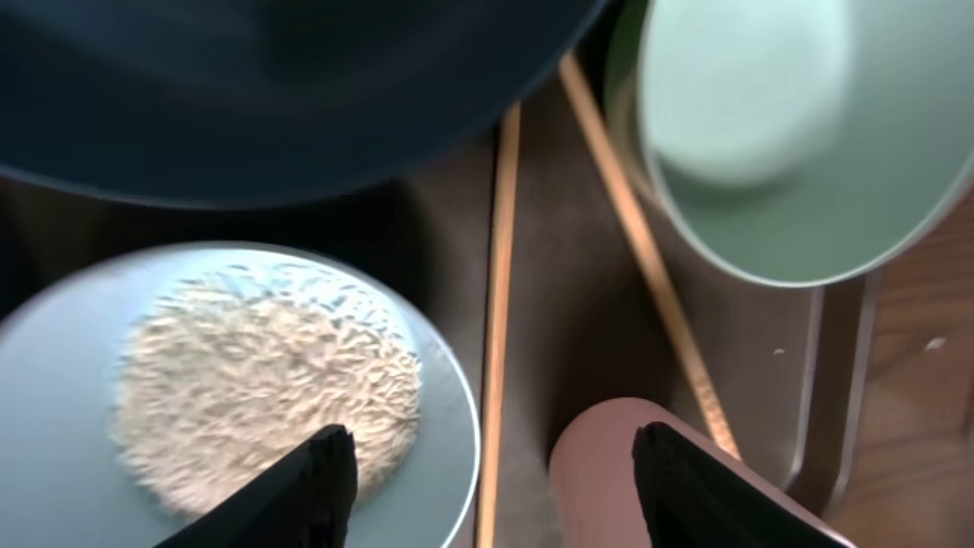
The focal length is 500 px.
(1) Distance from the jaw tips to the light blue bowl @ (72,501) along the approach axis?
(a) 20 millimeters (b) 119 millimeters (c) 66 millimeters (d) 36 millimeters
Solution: a
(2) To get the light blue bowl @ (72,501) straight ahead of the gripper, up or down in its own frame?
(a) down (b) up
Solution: a
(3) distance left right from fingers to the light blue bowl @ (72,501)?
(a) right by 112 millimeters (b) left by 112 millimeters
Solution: b
